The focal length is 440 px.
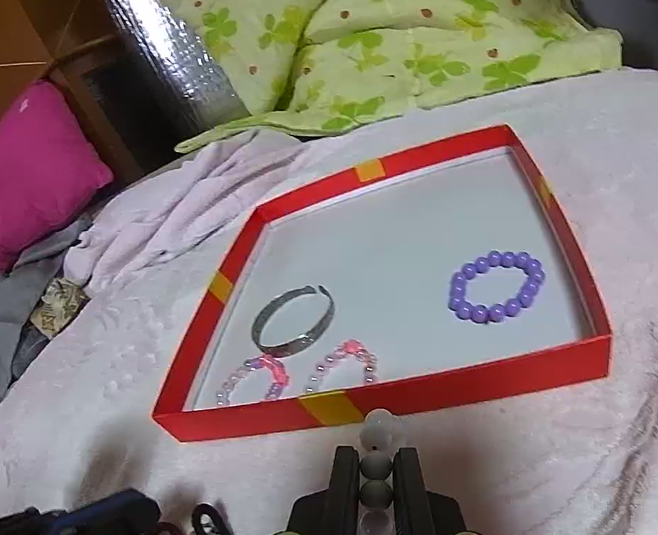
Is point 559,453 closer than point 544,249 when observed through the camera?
Yes

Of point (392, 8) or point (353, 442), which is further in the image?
point (392, 8)

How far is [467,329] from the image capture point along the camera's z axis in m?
0.226

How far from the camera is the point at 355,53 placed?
751 mm

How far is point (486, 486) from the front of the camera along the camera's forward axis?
0.156m

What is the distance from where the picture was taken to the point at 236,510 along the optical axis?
204mm

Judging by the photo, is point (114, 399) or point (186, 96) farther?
point (186, 96)

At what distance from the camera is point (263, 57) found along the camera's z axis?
0.820 m

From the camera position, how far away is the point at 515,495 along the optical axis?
14.7 cm

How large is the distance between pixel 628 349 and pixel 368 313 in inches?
6.17

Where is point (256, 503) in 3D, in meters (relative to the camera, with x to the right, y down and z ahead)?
(-0.041, 0.122, 0.202)

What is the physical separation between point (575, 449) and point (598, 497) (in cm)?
2.5

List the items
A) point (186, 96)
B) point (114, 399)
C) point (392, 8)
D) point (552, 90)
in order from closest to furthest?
point (114, 399), point (552, 90), point (392, 8), point (186, 96)

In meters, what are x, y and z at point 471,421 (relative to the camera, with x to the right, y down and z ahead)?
(0.066, 0.071, 0.184)

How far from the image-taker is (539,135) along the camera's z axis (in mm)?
387

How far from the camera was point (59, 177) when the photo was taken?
29.65 inches

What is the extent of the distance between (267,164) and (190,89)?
1.931ft

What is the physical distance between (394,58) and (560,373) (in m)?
0.683

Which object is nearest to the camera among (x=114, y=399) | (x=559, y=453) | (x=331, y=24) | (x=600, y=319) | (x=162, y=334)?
(x=559, y=453)

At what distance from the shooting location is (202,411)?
0.750 feet

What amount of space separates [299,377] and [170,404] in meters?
0.092

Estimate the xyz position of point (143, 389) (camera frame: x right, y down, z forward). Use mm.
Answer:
(-164, 100, 345)

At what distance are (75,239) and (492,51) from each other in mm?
815
